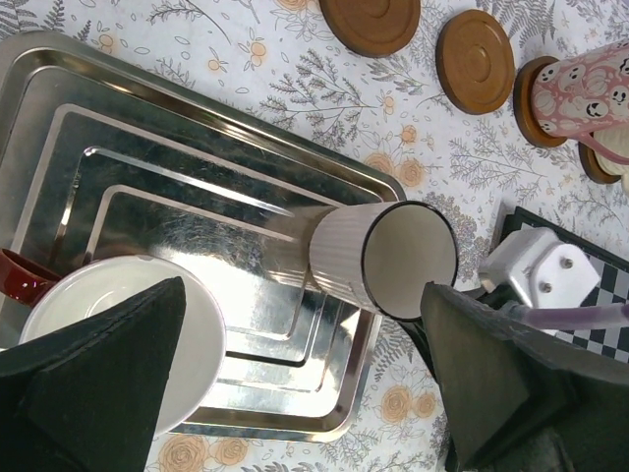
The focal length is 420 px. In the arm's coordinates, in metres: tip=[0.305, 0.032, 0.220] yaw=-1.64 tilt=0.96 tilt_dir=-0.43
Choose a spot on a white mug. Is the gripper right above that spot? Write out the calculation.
White mug: pixel (384, 250)
Spot straight below the gripper: (187, 262)
Offset right in the image ≈ 0.136 m
Offset up in the image ≈ 0.011 m
Image right, in the arm's axes = (cos(yaw), sin(yaw)) = (cos(-1.64), sin(-1.64)) = (-0.069, -0.998)
Image up, in the arm's axes = (-sin(yaw), cos(yaw)) = (0.998, -0.069)
Move = offset right · image right + offset up · image up = 0.136 · (-0.069, -0.998) + 0.011 · (0.998, -0.069) = (0.002, -0.136) m
Goal = tip + move = (0.305, 0.032) + (0.002, -0.136) = (0.307, -0.104) m
Distance to move = √(0.002² + (-0.136)²) = 0.136 m
Lined up (within 0.02 m)? 0.136 ≥ 0.02, so no
